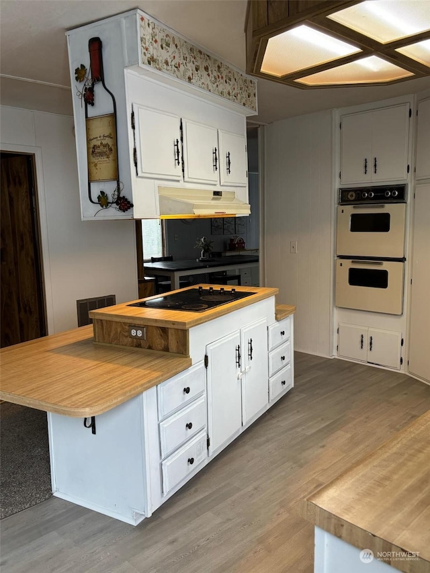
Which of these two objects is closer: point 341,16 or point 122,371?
point 341,16

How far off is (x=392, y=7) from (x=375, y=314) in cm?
322

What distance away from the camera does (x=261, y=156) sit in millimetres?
5020

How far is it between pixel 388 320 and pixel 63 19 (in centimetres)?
353

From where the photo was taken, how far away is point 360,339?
451 cm

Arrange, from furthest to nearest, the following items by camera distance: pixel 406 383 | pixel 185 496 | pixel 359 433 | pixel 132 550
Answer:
pixel 406 383, pixel 359 433, pixel 185 496, pixel 132 550

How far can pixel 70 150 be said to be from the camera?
4316 mm

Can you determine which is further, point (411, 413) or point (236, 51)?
point (411, 413)

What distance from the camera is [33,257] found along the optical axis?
169 inches

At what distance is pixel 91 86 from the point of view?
2.53 metres

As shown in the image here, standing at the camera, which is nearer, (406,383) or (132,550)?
(132,550)

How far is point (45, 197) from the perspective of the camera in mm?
4168

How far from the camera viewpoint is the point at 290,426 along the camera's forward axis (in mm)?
3225

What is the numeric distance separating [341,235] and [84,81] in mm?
2817

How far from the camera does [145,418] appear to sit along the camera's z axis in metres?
2.13

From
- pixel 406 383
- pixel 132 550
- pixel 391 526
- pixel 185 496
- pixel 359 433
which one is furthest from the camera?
pixel 406 383

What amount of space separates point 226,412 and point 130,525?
0.88m

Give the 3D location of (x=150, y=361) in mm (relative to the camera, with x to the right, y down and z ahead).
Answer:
(-334, 392, 2383)

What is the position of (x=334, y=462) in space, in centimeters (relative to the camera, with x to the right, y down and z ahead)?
(72, 105, 273)

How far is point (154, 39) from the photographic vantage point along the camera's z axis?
240 centimetres

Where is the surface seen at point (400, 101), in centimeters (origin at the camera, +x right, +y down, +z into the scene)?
(161, -160, 396)

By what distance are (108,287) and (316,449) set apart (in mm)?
2730

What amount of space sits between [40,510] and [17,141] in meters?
2.98
